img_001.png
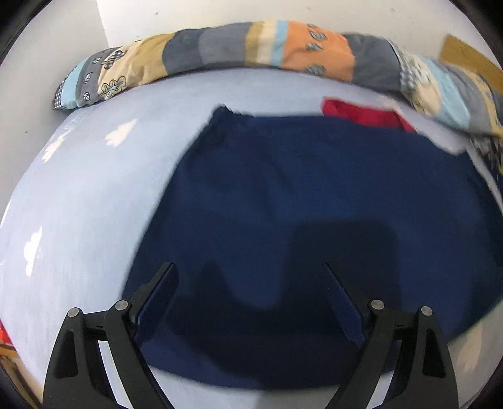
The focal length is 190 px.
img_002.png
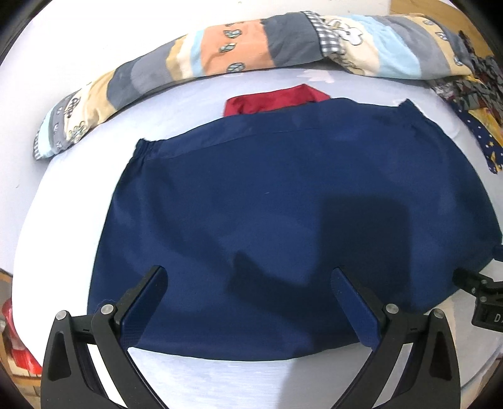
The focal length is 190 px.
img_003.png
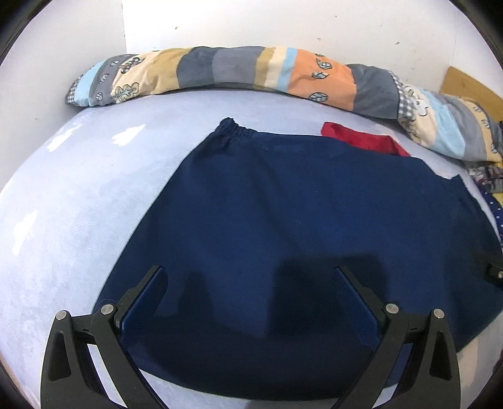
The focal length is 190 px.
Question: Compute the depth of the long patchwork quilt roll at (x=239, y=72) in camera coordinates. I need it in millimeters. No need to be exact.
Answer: 394 millimeters

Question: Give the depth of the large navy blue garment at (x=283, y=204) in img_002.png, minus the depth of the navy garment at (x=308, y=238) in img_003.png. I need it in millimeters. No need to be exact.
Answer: 37 millimeters

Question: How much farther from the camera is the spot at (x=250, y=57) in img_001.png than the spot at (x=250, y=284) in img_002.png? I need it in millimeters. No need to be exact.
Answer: 186 millimeters

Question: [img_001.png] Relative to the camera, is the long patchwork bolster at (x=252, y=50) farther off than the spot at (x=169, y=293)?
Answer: yes

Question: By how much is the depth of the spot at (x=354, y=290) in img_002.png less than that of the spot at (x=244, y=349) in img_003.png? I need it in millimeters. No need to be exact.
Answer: 25 millimeters

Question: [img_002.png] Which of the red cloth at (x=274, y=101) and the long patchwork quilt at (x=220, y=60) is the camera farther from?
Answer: the long patchwork quilt

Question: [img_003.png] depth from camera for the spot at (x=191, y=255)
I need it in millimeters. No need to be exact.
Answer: 149 millimeters

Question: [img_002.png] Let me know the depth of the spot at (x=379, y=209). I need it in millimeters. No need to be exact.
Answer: 170 millimeters

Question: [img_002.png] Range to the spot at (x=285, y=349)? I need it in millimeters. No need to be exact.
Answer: 133 millimeters

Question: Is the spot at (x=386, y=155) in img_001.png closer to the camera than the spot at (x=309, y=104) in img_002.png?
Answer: yes

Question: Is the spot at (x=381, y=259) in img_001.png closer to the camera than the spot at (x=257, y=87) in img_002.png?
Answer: yes

